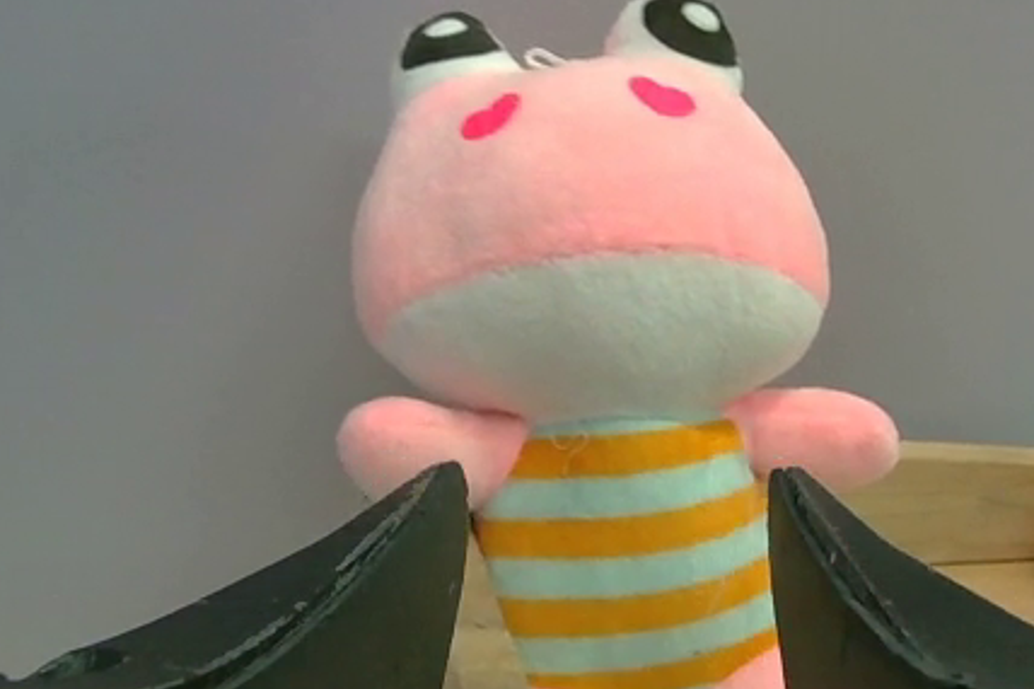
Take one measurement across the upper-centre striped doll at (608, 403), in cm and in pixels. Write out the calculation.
Real span: about 11.2 cm
Edge pixels: (367, 492), (816, 328)
Apparent span = sqrt((816 - 367)^2 + (492 - 328)^2) = 478 px
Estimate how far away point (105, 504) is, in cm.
34.8
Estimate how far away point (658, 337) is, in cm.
20.8
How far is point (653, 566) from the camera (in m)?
0.220
